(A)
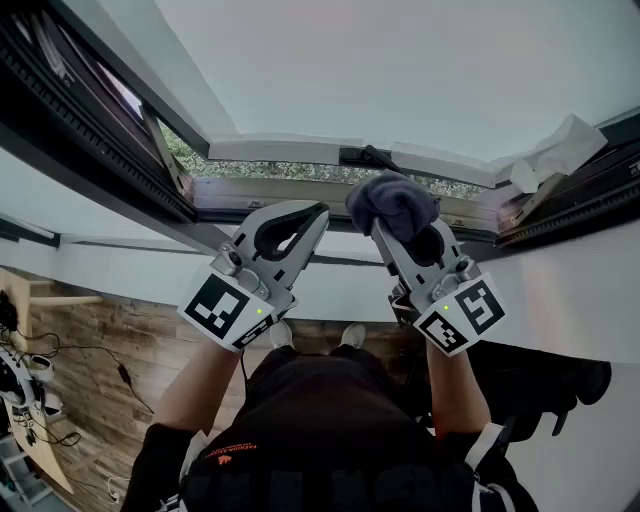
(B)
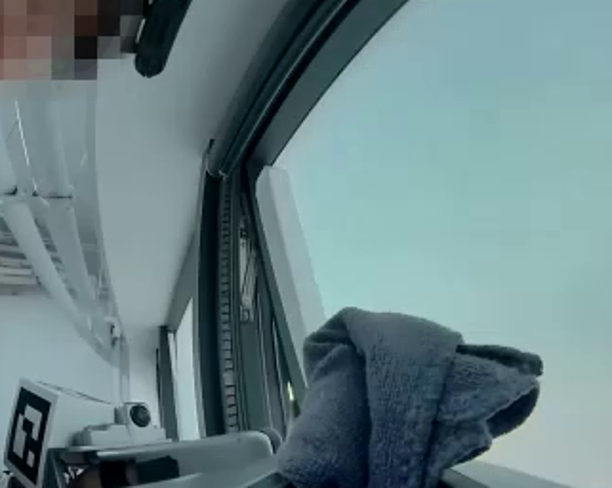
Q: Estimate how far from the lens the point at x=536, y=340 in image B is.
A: About 7.3 inches
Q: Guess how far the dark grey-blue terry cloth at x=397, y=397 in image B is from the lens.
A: About 2.8 inches
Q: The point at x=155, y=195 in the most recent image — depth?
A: About 32.4 inches
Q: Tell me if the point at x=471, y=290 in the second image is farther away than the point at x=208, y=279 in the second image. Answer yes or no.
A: No
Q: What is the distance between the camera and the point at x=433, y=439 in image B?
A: About 2.4 inches
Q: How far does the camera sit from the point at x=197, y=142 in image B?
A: About 26.8 inches
